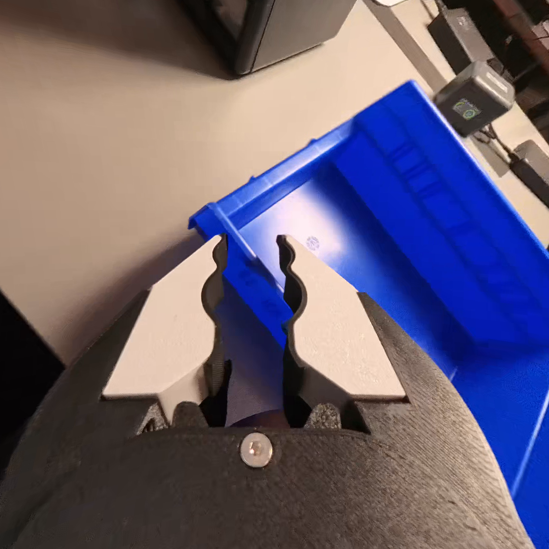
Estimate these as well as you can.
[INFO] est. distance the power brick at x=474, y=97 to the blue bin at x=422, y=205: 23 cm.
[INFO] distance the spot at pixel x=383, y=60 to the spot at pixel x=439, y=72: 11 cm.
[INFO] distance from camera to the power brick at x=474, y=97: 37 cm.
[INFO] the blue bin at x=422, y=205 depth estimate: 27 cm.
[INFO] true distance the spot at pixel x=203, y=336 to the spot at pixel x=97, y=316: 16 cm.
